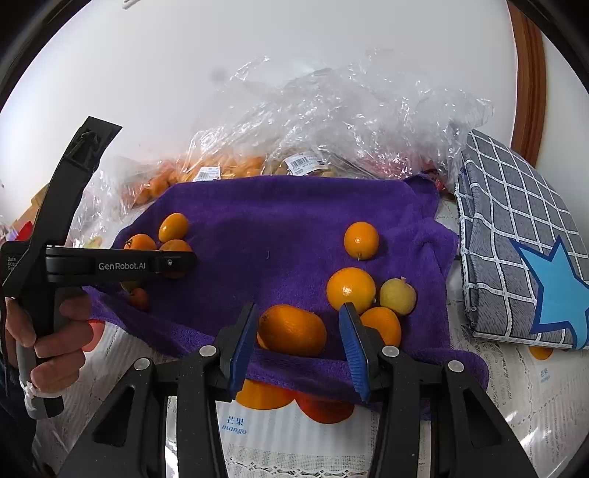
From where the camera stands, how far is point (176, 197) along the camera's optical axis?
0.292 metres

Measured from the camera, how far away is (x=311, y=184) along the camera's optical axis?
0.257 m

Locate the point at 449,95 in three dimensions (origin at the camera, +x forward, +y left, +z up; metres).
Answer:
(0.180, -0.183, 0.187)

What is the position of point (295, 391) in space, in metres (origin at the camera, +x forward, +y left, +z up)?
(0.127, 0.002, -0.092)

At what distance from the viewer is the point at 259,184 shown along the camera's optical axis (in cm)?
27.2

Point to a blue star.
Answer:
(560,286)

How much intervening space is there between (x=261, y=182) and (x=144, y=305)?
193 millimetres

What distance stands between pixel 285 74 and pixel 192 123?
0.693 ft

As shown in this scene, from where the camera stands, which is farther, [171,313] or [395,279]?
[171,313]

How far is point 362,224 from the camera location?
0.624ft

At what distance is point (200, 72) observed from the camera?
1.016ft

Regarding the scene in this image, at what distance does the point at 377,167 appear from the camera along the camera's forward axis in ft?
0.898

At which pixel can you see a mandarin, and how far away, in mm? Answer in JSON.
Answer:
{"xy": [292, 331], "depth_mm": 118}

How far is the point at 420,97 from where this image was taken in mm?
188

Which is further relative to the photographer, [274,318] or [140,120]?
[140,120]

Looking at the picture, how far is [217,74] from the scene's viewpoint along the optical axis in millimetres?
313

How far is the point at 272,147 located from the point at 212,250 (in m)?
0.198

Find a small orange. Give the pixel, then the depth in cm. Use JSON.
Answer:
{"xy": [361, 239], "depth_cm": 18.5}

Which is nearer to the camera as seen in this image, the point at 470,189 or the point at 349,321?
the point at 349,321

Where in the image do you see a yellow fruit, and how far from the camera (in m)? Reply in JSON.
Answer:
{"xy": [398, 296], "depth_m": 0.142}

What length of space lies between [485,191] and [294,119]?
0.286 metres
